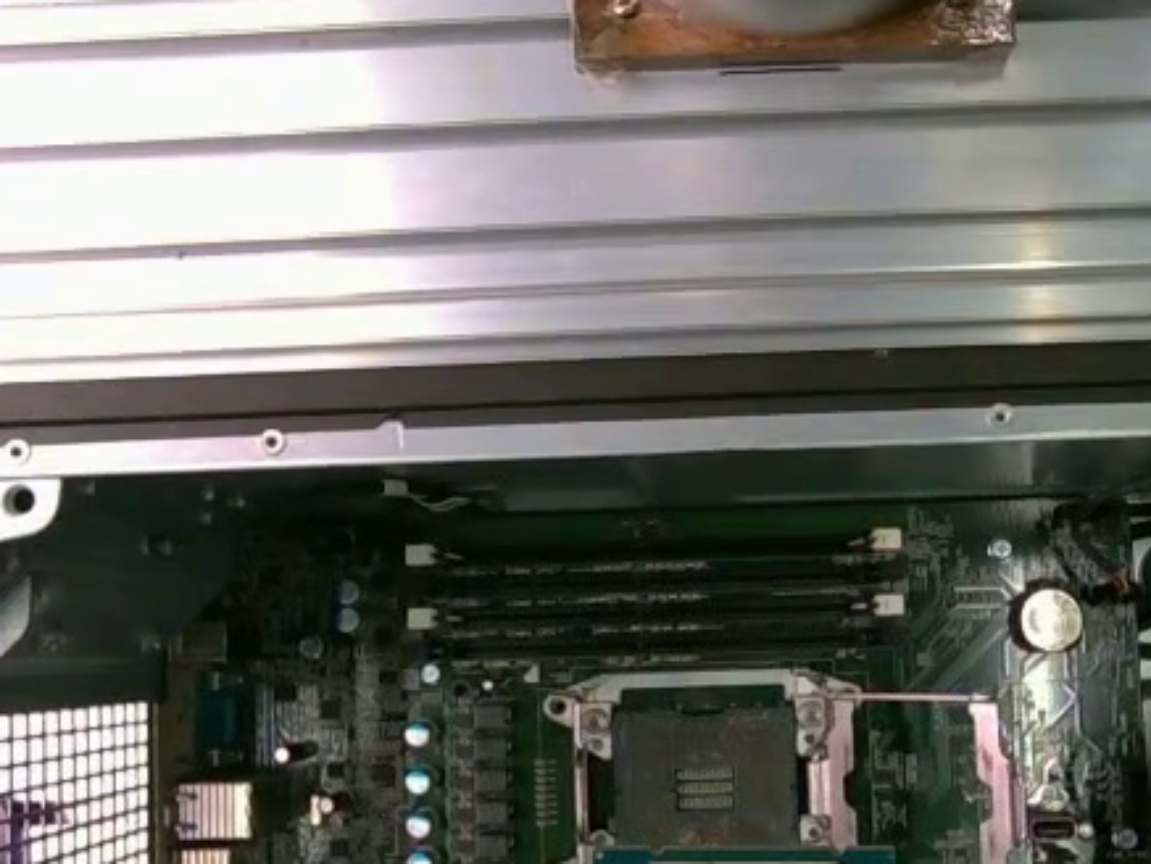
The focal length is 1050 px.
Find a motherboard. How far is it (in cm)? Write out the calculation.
Location: (454, 699)
Opposite edges: (175, 789), (1142, 782)
Size in the image = √((1142 − 175)² + (789 − 782)²) = 967 px
True size ≈ 30.2 cm
Depth = focal length × true size ÷ size in the image = 1050 × 30.2 ÷ 967 = 32.8 cm
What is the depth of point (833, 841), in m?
0.328
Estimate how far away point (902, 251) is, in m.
0.373
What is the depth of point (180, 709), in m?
0.320
